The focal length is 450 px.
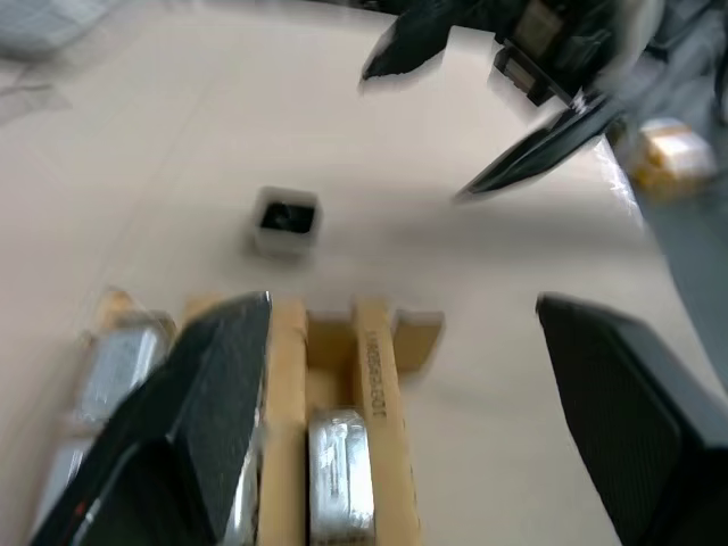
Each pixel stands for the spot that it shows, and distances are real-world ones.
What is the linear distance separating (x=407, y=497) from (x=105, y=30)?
53.4cm

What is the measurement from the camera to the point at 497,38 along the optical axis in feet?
0.760

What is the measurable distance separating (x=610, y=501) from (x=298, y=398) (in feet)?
0.480

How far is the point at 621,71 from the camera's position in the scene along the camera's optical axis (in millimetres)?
209

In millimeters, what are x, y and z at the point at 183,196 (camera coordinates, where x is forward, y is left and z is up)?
(338, 136, 60)

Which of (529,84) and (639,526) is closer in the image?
(639,526)

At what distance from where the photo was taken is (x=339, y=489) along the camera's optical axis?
17.1cm

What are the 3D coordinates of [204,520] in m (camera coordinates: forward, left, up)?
(0.065, 0.023, -0.036)

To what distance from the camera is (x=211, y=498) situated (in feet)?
0.216

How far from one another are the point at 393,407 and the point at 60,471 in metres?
0.134

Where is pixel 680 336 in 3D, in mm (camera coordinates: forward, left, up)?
(297, -212, -41)

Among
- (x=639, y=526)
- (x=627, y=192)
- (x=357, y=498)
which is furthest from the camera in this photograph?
(x=627, y=192)

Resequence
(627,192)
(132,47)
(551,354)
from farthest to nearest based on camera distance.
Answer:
(132,47) > (627,192) > (551,354)

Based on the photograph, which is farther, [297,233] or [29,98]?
[29,98]

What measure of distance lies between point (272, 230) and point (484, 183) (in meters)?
0.154

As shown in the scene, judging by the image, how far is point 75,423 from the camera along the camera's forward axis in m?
0.179

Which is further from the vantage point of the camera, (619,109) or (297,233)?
(297,233)

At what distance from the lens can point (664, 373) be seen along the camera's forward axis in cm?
6.6

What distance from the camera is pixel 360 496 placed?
0.170 metres

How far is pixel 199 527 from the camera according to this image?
6.6 cm

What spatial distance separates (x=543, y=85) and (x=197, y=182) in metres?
0.254

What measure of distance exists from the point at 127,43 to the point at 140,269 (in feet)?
1.118

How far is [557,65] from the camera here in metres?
0.218
